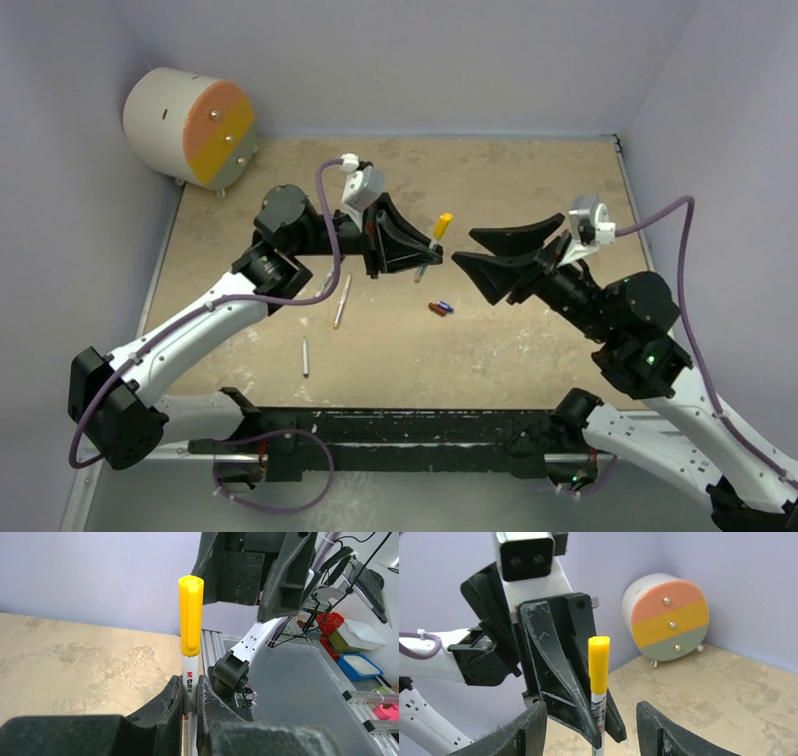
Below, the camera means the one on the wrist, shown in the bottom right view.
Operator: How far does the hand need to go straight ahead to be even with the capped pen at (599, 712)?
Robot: 1.9cm.
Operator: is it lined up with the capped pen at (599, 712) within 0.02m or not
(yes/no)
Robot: No.
